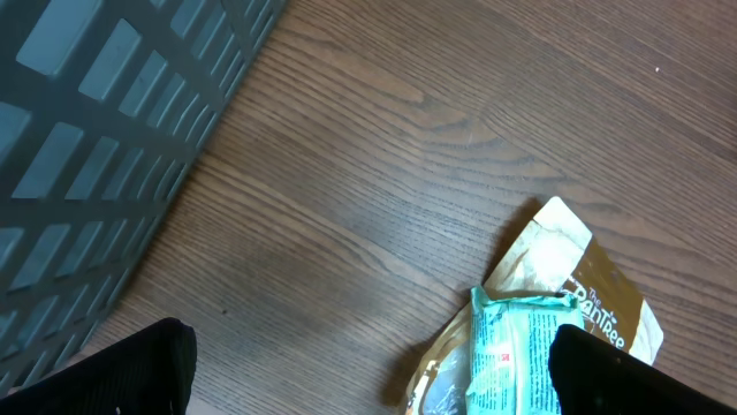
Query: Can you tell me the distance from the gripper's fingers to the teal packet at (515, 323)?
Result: ~18.9 cm
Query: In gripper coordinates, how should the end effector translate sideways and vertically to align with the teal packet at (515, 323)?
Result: right 9.8 cm, then down 10.7 cm
